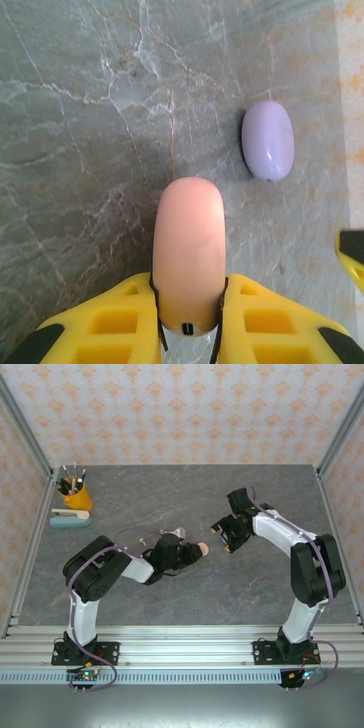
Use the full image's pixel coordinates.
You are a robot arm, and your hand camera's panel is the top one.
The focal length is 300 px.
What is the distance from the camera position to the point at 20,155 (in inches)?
2.96

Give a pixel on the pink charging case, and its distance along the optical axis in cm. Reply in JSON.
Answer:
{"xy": [189, 243], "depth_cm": 7.6}

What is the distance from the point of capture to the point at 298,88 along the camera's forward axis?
29.2cm

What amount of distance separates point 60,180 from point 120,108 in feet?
0.112

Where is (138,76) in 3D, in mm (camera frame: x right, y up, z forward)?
(-16, 39, 111)

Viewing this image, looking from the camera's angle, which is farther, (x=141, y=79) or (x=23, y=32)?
(x=141, y=79)

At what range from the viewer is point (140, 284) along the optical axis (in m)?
0.083

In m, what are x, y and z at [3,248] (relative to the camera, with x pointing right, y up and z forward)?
(-0.042, -0.016, 0.071)

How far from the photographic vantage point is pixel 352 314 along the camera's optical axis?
462mm

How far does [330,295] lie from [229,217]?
26.1cm

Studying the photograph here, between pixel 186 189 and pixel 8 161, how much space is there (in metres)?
0.046

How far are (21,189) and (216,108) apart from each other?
4.27 inches

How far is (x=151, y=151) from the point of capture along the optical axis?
0.114 m

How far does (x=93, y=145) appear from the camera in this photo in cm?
9.3

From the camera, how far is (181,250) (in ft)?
0.248

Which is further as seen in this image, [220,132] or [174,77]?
[220,132]

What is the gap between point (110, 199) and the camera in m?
0.097

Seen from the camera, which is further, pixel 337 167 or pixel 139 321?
pixel 337 167
